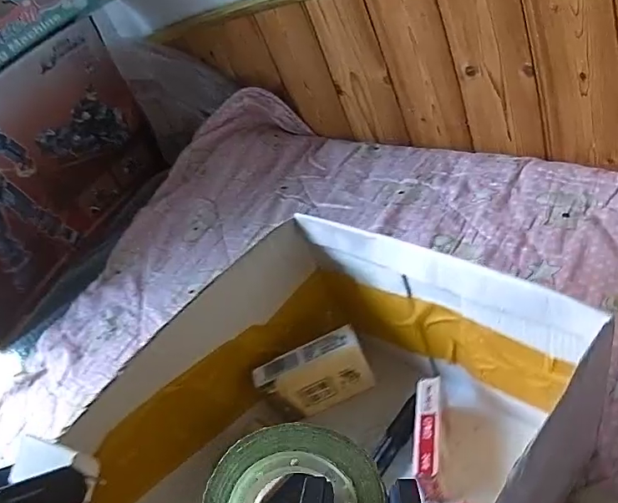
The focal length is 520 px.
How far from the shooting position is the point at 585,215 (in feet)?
1.40

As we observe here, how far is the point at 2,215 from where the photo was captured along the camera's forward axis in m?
0.68

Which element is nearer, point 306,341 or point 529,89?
point 306,341

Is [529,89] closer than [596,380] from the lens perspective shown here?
No

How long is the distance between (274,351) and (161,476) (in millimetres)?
123

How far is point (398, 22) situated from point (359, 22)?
0.175 ft

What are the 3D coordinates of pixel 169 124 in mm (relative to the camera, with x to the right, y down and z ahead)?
(-232, -219, 825)

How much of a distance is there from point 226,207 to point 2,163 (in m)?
0.36

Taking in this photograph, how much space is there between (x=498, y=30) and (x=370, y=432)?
0.40 meters

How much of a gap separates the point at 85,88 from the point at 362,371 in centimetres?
68.5

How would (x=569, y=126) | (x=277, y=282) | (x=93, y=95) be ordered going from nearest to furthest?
(x=277, y=282) → (x=569, y=126) → (x=93, y=95)

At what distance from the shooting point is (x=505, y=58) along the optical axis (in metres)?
0.48

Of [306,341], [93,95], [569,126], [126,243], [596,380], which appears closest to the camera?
[596,380]

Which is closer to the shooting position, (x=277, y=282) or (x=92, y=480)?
(x=92, y=480)

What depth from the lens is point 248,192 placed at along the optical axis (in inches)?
26.99

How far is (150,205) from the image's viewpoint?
72.5 cm

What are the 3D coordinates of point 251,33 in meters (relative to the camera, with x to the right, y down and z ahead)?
(-0.085, -0.315, 0.687)

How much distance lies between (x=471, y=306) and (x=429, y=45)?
0.37m

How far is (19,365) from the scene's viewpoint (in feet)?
2.01

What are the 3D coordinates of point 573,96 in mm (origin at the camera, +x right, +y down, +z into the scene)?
(256, -168, 454)

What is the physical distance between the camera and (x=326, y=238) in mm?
337

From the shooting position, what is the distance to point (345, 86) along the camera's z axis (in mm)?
652

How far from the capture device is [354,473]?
117mm
